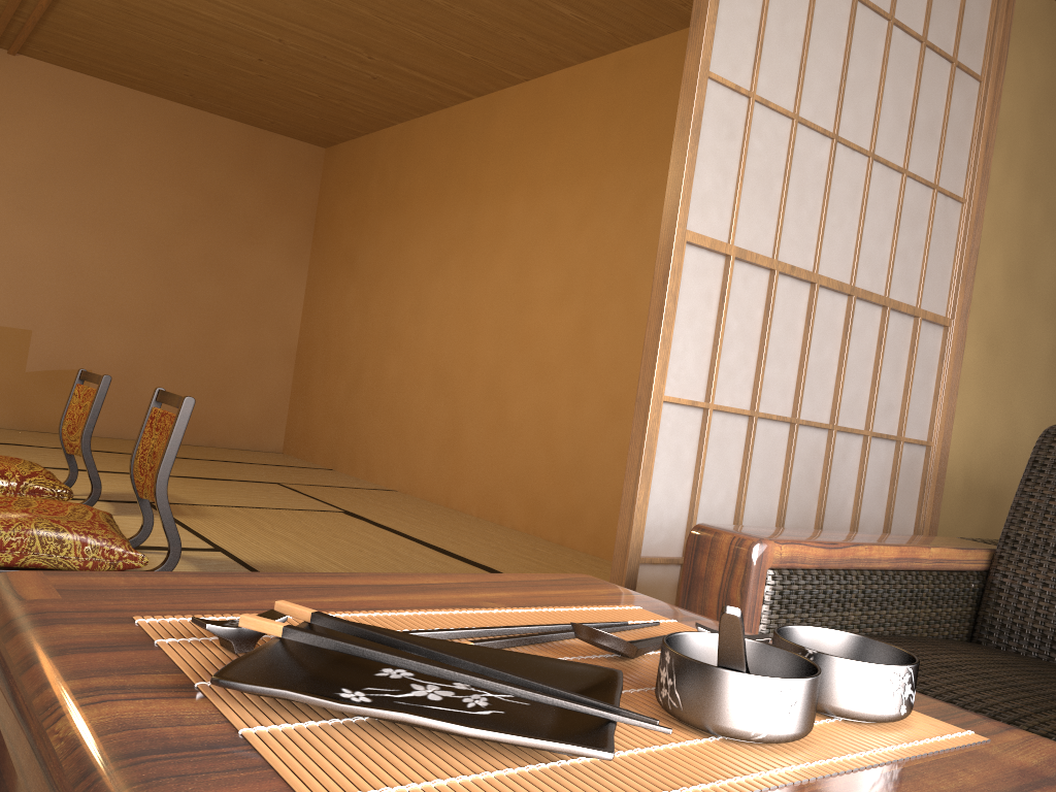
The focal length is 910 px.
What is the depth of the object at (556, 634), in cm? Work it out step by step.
Edge pixels: (470, 642), (661, 638)
Physical size ≈ 12.9 cm
Size in pixels = √((661 - 470)² + (642 - 638)²) = 191 px
Depth = focal length · physical size / size in pixels = 910 · 12.9 / 191 = 61.5 cm
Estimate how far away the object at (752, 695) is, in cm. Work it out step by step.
Edge pixels: (656, 674), (816, 704)
Physical size ≈ 8.7 cm
Size in pixels = √((816 - 656)² + (704 - 674)²) = 163 px
Depth = focal length · physical size / size in pixels = 910 · 8.7 / 163 = 48.6 cm
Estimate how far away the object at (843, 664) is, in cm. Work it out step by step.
Edge pixels: (772, 642), (918, 671)
Physical size ≈ 9.0 cm
Size in pixels = √((918 - 772)² + (671 - 642)²) = 149 px
Depth = focal length · physical size / size in pixels = 910 · 9.0 / 149 = 55.0 cm
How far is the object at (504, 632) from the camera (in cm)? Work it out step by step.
Edge pixels: (413, 635), (627, 626)
Physical size ≈ 14.3 cm
Size in pixels = √((627 - 413)² + (635 - 626)²) = 214 px
Depth = focal length · physical size / size in pixels = 910 · 14.3 / 214 = 60.8 cm
